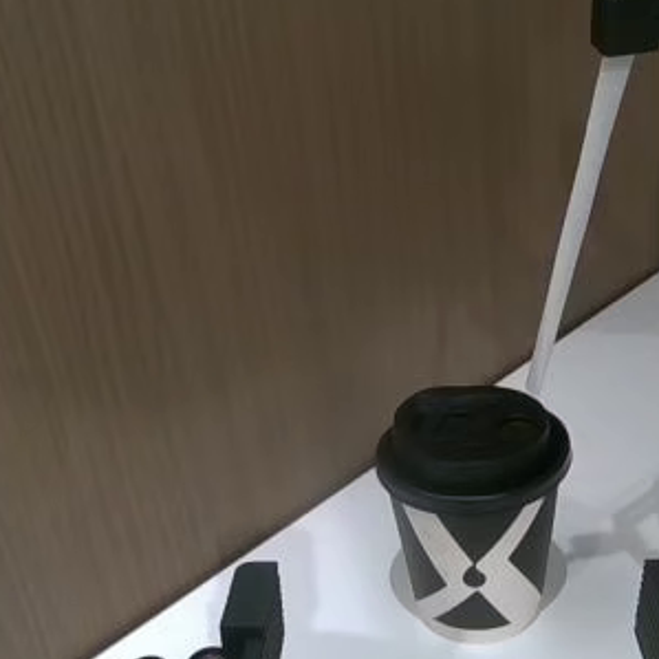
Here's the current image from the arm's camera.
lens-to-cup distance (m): 0.373
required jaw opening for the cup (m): 0.078
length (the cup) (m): 0.120
